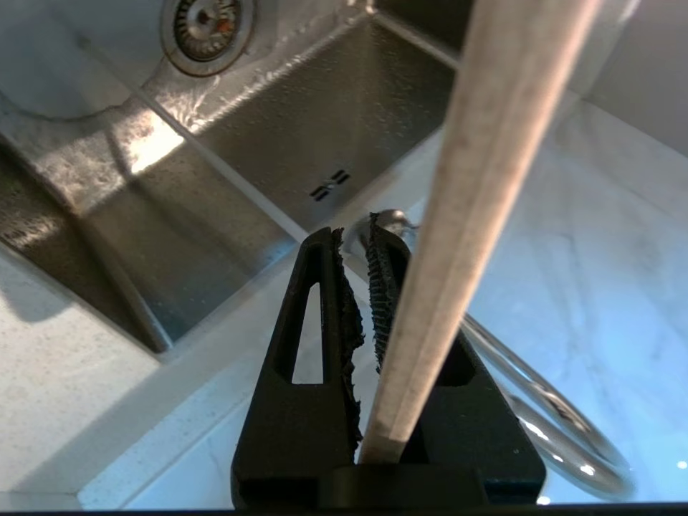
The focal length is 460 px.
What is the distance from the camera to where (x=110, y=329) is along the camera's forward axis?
32.3 centimetres

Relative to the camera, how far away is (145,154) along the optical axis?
1.667 ft

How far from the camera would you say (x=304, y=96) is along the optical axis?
569mm

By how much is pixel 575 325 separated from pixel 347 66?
0.41 meters

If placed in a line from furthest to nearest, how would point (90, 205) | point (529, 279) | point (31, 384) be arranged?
point (529, 279), point (90, 205), point (31, 384)

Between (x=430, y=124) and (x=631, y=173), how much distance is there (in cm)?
29.7

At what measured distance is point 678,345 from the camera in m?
0.53

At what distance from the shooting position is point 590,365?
0.52 meters

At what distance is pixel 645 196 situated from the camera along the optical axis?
0.62 metres

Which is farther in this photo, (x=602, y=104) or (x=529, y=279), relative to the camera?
(x=602, y=104)

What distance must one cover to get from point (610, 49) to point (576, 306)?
351mm

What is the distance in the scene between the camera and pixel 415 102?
56.6 cm

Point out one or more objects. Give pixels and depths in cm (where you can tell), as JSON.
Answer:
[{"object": "sink drain", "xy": [206, 22], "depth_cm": 46.8}, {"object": "faucet", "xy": [537, 402]}, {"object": "board", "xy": [481, 180]}]

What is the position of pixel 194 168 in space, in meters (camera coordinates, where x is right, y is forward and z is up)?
(-0.174, 0.522, 0.104)

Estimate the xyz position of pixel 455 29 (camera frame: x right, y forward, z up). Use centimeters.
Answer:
(13.3, 56.8, 27.7)

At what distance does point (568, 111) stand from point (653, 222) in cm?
20.4

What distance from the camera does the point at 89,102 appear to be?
0.43 m

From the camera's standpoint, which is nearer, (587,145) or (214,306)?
(214,306)
